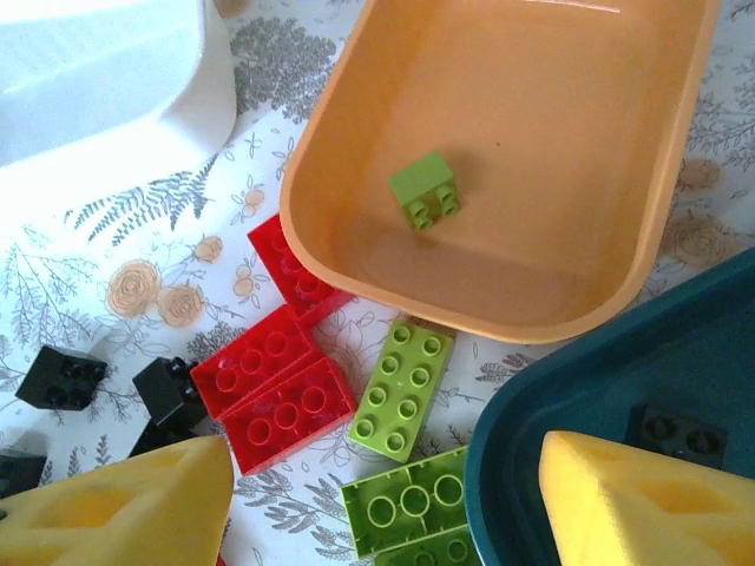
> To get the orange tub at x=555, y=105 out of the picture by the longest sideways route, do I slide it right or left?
Left.
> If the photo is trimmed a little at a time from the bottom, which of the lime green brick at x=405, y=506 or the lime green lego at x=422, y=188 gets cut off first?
The lime green brick.
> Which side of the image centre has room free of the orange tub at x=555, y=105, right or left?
Left.
